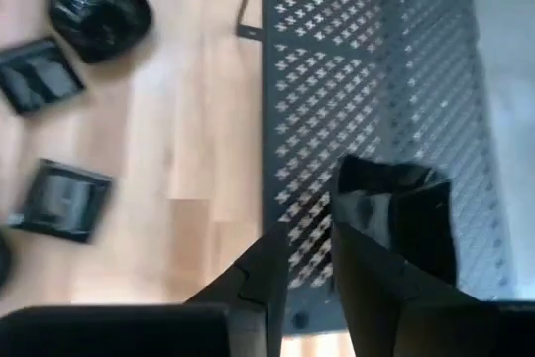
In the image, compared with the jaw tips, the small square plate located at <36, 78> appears higher.
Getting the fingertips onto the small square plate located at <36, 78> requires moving 238 mm to the left, 40 mm up and 209 mm forward.
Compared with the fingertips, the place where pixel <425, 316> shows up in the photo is lower.
